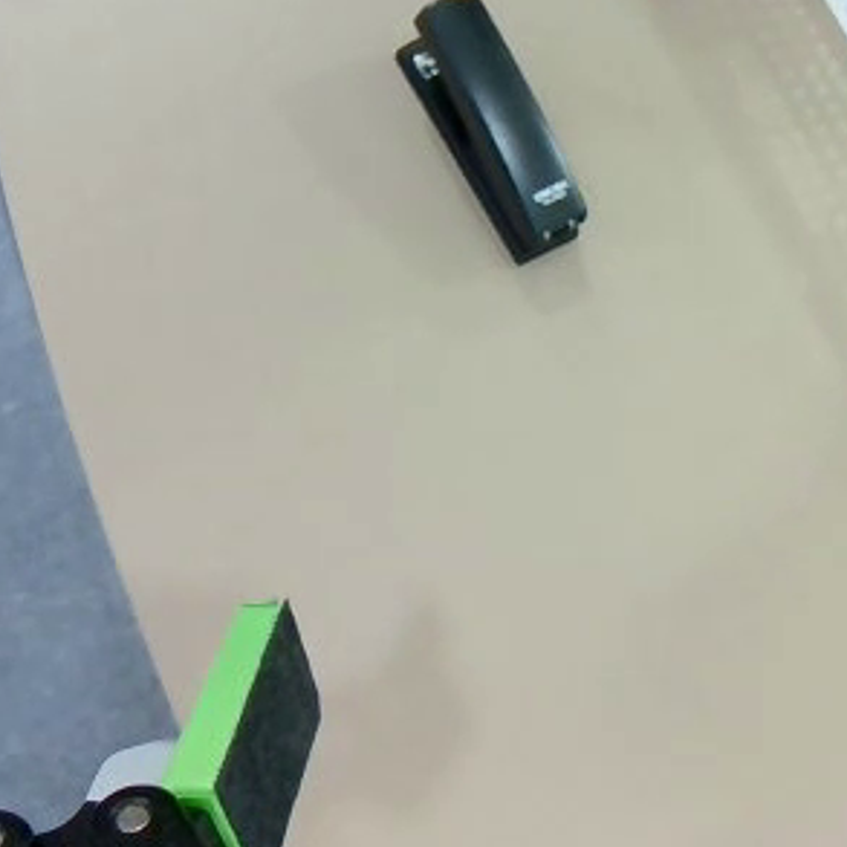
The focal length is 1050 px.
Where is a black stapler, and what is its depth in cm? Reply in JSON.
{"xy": [463, 73], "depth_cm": 43.6}
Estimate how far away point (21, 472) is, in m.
1.267
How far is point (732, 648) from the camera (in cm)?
43.4
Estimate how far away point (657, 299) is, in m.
0.477
